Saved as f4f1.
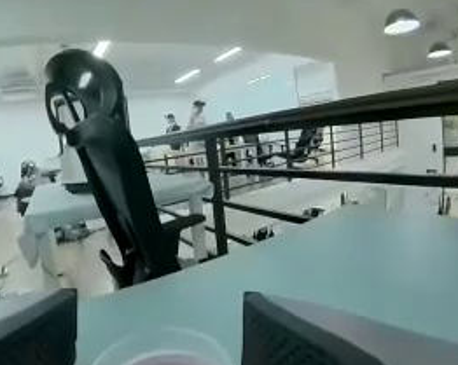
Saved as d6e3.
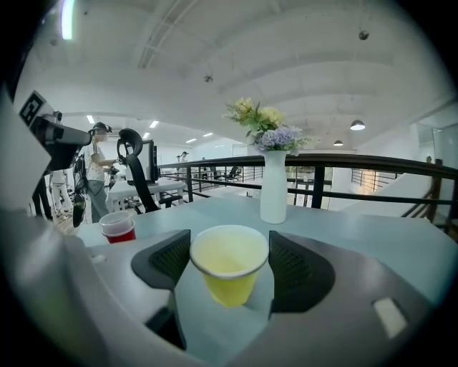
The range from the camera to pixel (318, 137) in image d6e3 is 429 centimetres.
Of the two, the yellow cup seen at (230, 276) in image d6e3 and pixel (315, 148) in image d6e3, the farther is pixel (315, 148) in image d6e3.
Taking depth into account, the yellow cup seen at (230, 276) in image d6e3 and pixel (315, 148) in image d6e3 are 689 centimetres apart.
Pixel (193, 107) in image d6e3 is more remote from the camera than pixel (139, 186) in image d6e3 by 252 centimetres.
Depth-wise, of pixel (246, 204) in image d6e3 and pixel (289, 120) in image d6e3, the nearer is pixel (246, 204) in image d6e3.
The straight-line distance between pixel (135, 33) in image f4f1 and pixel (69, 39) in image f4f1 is 79 centimetres.
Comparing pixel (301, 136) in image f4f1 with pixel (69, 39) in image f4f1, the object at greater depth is pixel (301, 136) in image f4f1.
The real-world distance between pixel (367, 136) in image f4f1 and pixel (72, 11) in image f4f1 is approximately 566 centimetres.
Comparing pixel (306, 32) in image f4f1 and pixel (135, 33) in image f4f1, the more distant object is pixel (306, 32) in image f4f1.
